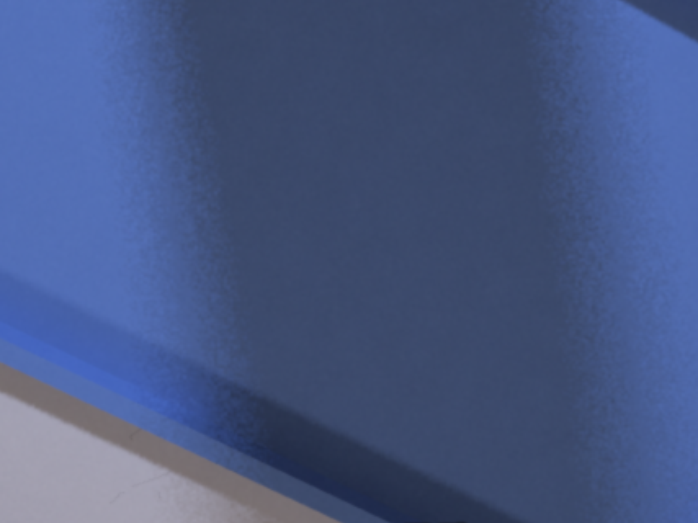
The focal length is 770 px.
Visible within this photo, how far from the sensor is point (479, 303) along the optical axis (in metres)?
0.21

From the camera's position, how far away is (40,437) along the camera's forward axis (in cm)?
23.1

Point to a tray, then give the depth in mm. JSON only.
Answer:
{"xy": [396, 203], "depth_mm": 209}

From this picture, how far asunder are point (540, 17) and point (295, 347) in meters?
0.11

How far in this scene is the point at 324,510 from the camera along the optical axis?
0.717 ft

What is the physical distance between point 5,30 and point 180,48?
4.6 centimetres

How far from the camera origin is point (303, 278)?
0.21 meters

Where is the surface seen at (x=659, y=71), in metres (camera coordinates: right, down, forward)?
(0.081, -0.049, 0.198)

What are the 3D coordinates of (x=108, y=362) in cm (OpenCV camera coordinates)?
(-6.8, 2.9, 22.2)

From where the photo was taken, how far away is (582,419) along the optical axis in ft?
0.72

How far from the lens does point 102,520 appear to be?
0.24 metres

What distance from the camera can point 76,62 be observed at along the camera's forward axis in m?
0.21

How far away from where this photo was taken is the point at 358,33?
0.20 meters
